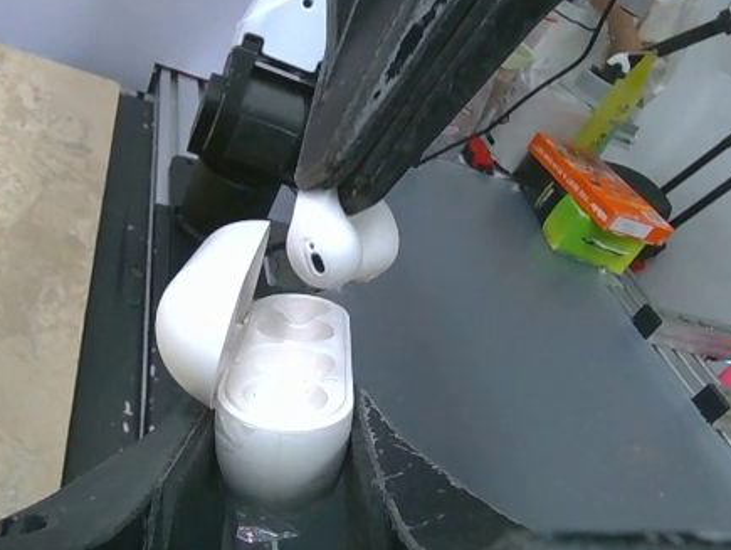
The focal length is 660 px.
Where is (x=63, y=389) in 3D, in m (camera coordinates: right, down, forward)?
(-0.161, 0.061, 0.335)

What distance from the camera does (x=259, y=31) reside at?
390 millimetres

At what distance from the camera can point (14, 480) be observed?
285 mm

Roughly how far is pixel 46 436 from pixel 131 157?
0.986 ft

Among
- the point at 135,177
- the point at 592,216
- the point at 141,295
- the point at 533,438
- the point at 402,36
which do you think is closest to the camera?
the point at 402,36

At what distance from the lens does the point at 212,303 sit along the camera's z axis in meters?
0.106

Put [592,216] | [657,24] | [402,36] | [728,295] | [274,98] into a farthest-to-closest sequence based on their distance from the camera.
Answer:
[728,295]
[657,24]
[592,216]
[274,98]
[402,36]

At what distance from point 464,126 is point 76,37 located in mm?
454

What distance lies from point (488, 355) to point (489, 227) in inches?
9.47

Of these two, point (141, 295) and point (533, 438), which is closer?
point (141, 295)

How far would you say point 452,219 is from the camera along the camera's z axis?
72.2cm

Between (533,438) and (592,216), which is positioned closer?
(533,438)

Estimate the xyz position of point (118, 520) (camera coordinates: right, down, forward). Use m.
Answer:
(-0.027, 0.027, 0.070)

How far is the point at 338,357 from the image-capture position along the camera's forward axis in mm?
123

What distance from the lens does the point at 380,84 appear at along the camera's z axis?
0.319 feet

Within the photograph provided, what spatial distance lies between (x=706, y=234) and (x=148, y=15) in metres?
2.277

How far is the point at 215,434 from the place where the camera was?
4.32 inches

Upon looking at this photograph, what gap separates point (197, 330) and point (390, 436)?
0.036 meters

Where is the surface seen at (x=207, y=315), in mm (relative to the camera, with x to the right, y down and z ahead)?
(-26, 7, 105)

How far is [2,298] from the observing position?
14.31 inches

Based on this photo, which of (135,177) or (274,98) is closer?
(274,98)

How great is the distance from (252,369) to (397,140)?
0.047 meters

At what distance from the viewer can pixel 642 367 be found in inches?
25.66
